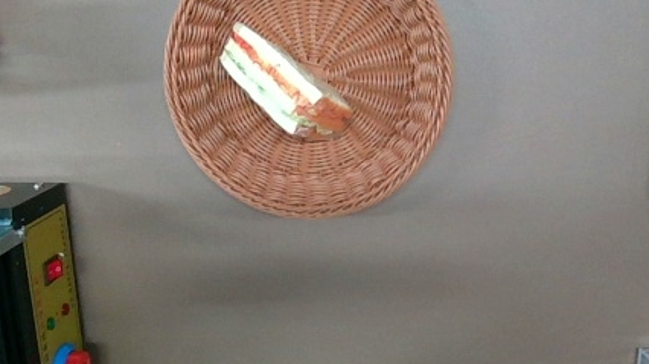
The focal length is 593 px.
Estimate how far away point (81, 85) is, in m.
0.652
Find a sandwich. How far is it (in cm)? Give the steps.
Location: (284, 78)
Opposite edges: (263, 109), (298, 66)
Apparent size = sqrt((298 - 263)**2 + (109 - 66)**2) = 55 px
Actual size ~ 5.3 cm
Distance from the camera = focal length * actual size / apparent size = 593 * 5.3 / 55 = 57.1 cm
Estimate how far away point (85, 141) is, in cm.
66.7
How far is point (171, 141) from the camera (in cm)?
66.9
